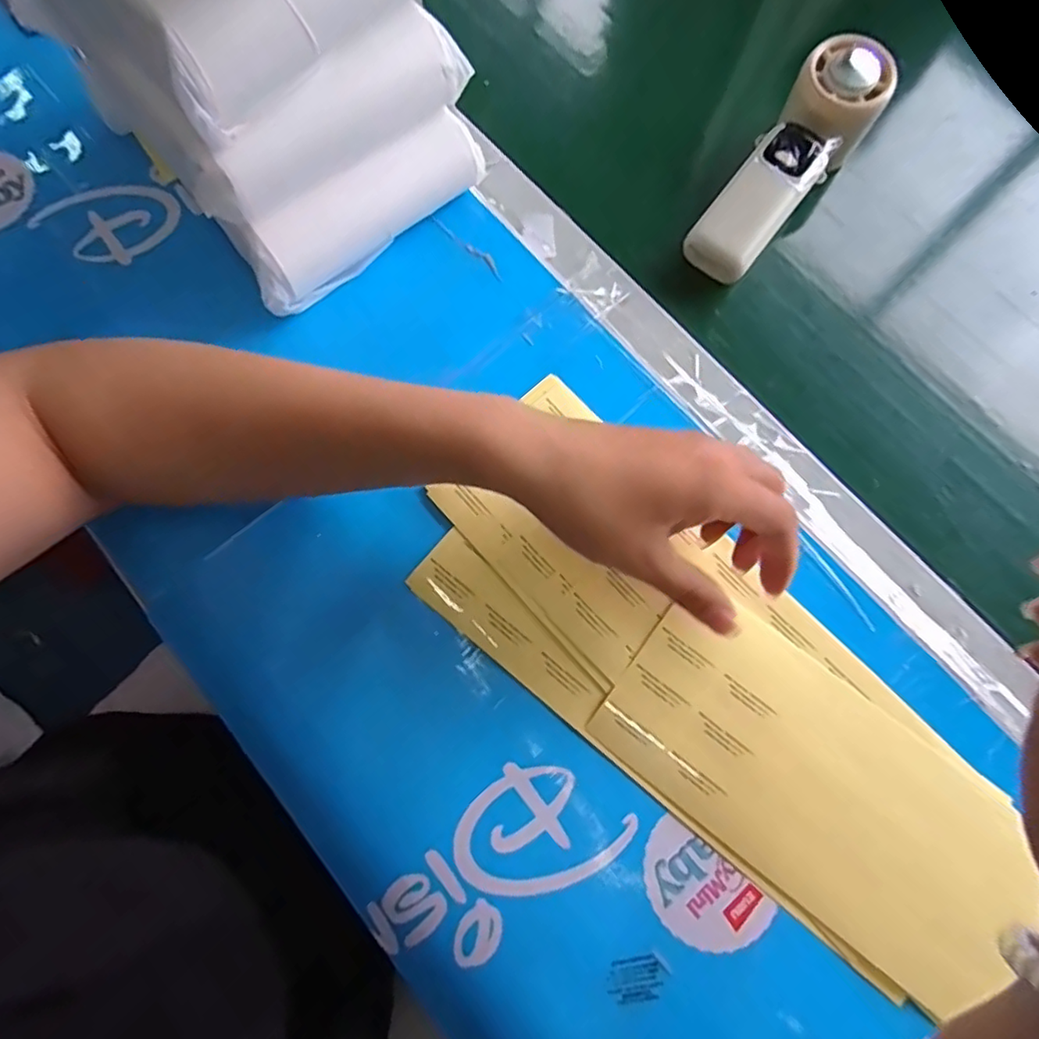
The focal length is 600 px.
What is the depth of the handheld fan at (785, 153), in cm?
37.9
